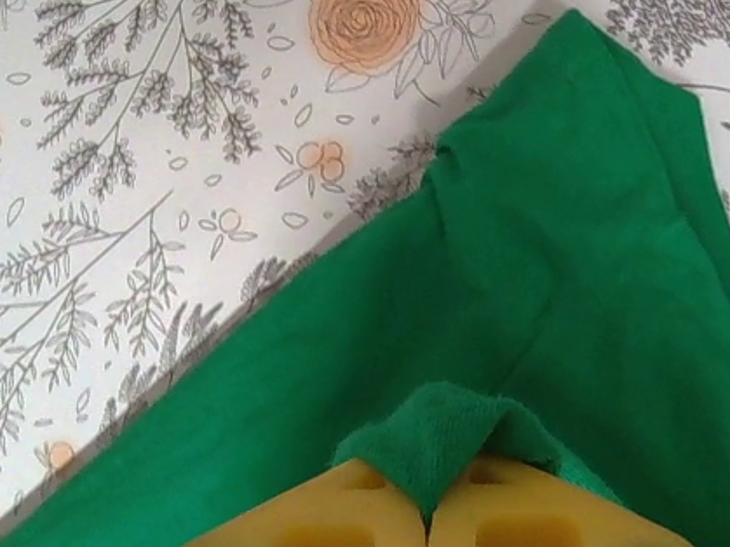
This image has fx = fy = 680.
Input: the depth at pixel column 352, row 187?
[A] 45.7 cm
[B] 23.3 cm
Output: [B] 23.3 cm
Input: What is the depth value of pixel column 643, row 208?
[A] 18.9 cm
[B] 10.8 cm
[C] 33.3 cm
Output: [A] 18.9 cm
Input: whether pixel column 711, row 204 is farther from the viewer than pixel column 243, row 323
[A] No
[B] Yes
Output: [A] No
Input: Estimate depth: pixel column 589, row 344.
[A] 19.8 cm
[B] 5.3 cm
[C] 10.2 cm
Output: [A] 19.8 cm
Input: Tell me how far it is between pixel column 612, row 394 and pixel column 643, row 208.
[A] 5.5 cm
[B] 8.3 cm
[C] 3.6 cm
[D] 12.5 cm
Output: [A] 5.5 cm
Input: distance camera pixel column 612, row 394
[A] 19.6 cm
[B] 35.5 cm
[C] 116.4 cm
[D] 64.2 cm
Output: [A] 19.6 cm
